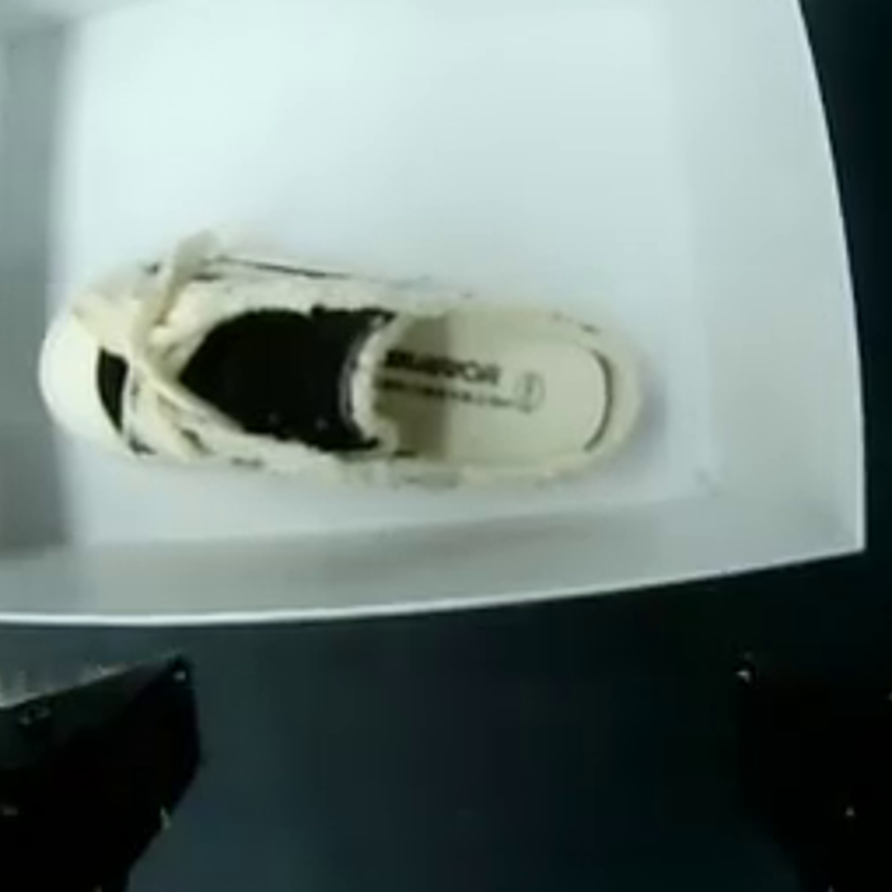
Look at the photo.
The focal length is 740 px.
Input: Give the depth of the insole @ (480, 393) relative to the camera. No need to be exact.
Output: About 31 centimeters
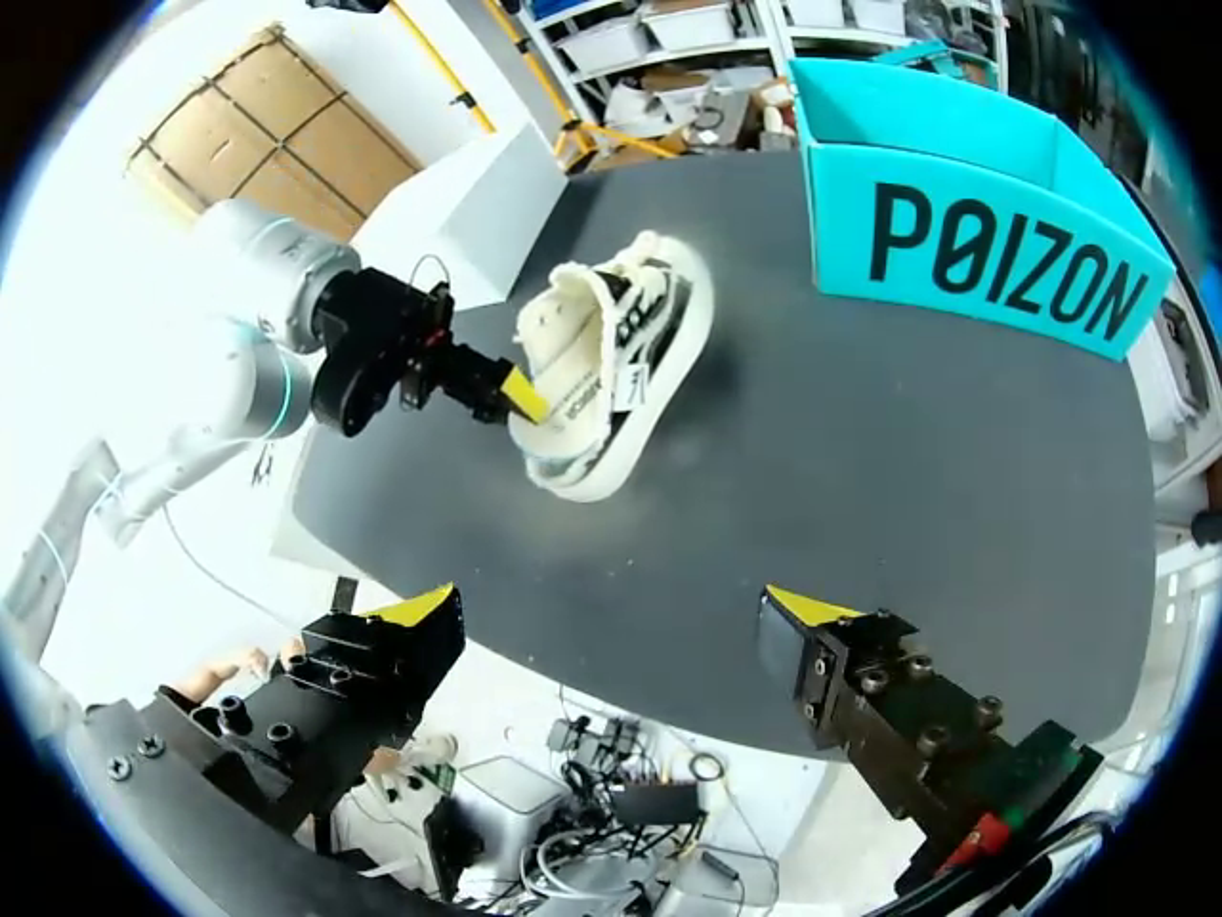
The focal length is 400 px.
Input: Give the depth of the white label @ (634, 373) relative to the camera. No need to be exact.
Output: About 29 centimeters
